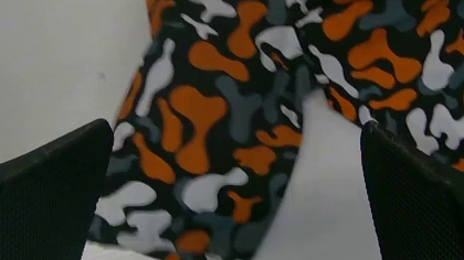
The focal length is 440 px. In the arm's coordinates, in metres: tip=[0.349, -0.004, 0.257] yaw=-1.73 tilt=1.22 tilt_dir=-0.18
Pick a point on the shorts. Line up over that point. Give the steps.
Shorts: at (306, 31)
Where the gripper would land: (228, 186)
Gap right in the image ≈ 0.068 m
Gap up in the image ≈ 0.140 m
Image right, in the arm's axes = (cos(yaw), sin(yaw)) = (cos(-1.73), sin(-1.73)) = (-0.159, -0.987)
Image up, in the arm's axes = (-sin(yaw), cos(yaw)) = (0.987, -0.159)
Move = gap right · image right + gap up · image up = 0.068 · (-0.159, -0.987) + 0.140 · (0.987, -0.159) = (0.127, -0.089) m
Target = tip + move = (0.349, -0.004) + (0.127, -0.089) = (0.476, -0.093) m
Length of the move = √(0.127² + (-0.089)²) = 0.155 m
Lined up before moving (within 0.02 m)? 0.155 ≥ 0.02, so no
